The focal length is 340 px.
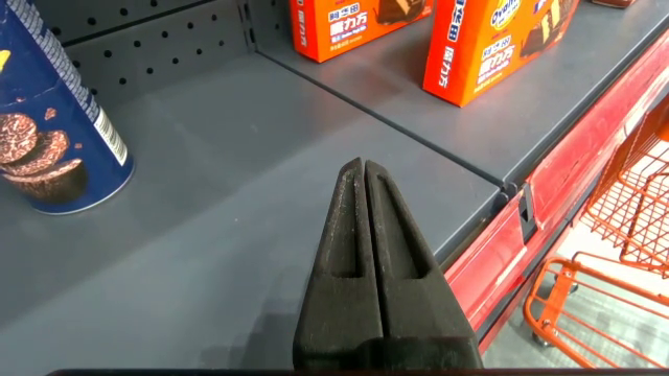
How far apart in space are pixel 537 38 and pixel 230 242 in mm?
307

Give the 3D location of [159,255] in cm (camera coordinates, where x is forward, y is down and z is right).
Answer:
(19.7, 3.6, -9.9)

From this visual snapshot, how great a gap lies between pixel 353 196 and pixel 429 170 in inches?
5.87

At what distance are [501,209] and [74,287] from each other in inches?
9.78

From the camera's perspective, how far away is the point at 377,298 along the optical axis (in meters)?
0.071

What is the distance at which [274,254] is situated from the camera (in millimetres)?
194

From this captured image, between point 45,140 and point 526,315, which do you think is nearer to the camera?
point 45,140

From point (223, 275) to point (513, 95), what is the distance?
263mm

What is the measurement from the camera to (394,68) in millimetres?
328

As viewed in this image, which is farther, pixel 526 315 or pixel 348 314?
pixel 526 315

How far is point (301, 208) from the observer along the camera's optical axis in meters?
0.216

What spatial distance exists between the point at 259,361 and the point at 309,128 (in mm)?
171

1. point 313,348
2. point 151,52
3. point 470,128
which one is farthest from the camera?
point 151,52

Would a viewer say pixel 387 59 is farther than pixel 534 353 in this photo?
No

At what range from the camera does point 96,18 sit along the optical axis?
0.264 m

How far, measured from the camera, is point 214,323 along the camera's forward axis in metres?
0.169

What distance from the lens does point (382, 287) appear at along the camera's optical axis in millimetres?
74

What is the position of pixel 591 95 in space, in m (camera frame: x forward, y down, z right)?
(0.291, -0.080, 0.214)

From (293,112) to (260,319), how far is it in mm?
174

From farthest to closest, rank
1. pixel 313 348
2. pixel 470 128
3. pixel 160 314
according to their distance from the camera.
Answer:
1. pixel 470 128
2. pixel 160 314
3. pixel 313 348

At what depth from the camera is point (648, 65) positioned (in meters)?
0.315

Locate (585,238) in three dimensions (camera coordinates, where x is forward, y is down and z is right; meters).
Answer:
(1.185, 0.161, 0.857)

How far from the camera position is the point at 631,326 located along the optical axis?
1.037m
